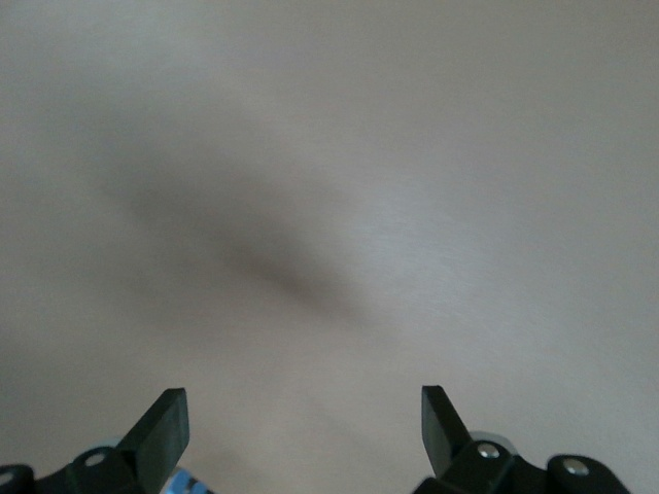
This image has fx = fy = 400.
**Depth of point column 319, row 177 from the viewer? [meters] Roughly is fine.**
0.25 meters

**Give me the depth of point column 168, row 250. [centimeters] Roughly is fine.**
25 centimeters

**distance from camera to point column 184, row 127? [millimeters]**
242 millimeters

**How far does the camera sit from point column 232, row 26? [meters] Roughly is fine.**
0.24 meters

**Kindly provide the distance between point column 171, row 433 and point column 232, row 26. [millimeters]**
222 millimeters

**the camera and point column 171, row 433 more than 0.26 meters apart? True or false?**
false

